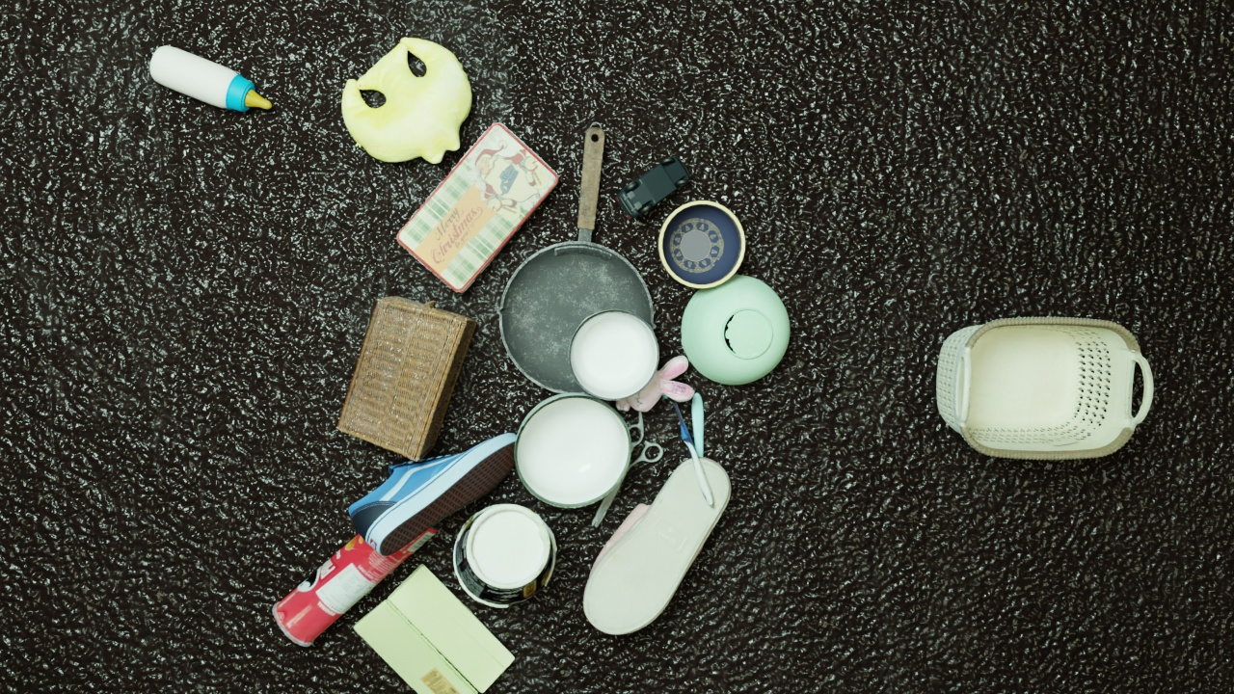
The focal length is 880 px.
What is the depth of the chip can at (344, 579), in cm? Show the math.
Edges: (298, 644), (431, 527)
True size across the view ≈ 23.5 cm
Apparent size = √((431 − 298)² + (644 − 527)²) = 177 px
Depth = focal length × true size / apparent size = 880 × 23.5 / 177 = 116.8 cm
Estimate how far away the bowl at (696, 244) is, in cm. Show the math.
Edges: (701, 200), (701, 289)
True size across the view ≈ 11.7 cm
Apparent size = 289 − 200 = 89 px
Depth = focal length × true size / apparent size = 880 × 11.7 / 89 = 115.7 cm
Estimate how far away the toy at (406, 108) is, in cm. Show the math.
Edges: (341, 100), (472, 100)
True size across the view ≈ 16.6 cm
Apparent size = 472 − 341 = 131 px
Depth = focal length × true size / apparent size = 880 × 16.6 / 131 = 111.5 cm
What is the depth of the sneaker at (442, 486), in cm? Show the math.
Edges: (359, 534), (514, 433)
True size across the view ≈ 23.7 cm
Apparent size = √((514 − 359)² + (534 − 433)²) = 185 px
Depth = focal length × true size / apparent size = 880 × 23.7 / 185 = 112.7 cm
